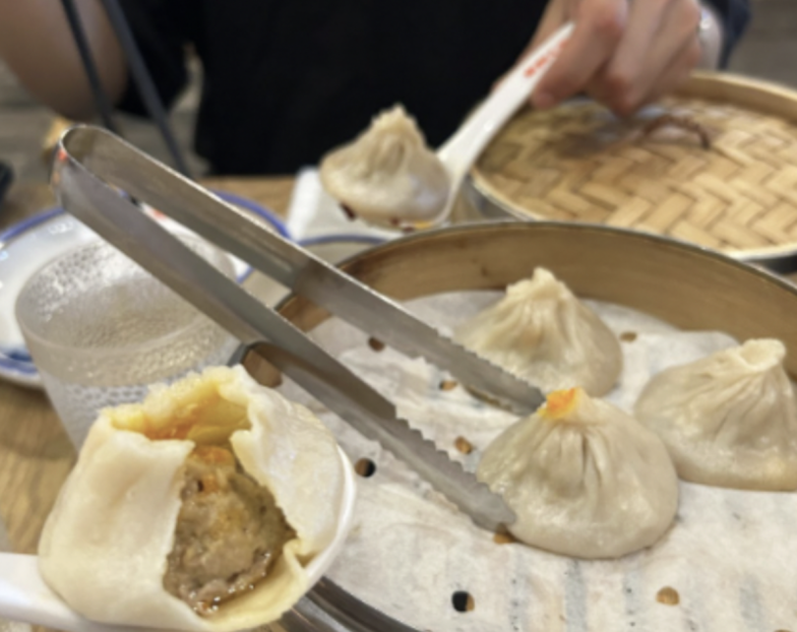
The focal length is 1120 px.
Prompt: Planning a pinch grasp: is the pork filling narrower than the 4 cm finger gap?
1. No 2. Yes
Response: 2. Yes

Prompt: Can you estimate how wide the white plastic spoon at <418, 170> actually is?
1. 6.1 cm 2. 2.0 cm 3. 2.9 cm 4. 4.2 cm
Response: 4. 4.2 cm

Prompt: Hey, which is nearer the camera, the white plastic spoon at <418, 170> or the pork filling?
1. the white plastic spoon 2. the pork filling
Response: 2. the pork filling

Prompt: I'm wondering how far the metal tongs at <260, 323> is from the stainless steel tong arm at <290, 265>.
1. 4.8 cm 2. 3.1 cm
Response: 2. 3.1 cm

